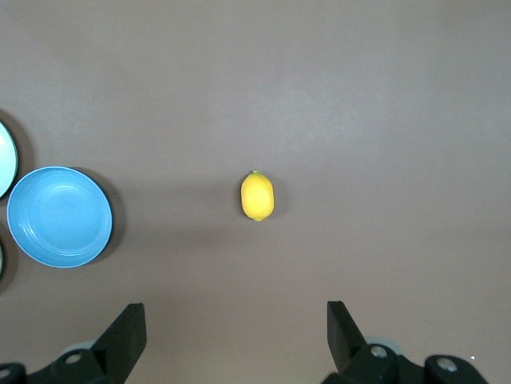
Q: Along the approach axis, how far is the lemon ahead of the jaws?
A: 38.5 centimeters
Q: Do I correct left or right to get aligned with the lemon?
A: right
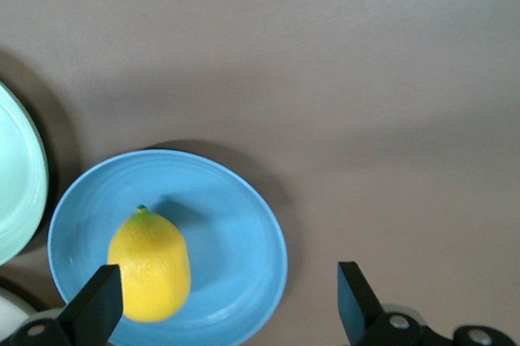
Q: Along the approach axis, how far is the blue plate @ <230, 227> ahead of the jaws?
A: 14.3 centimeters
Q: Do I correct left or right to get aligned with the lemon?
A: left
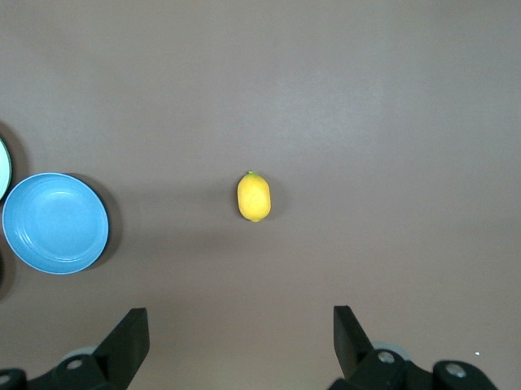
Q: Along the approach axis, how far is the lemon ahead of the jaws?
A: 39.1 centimeters
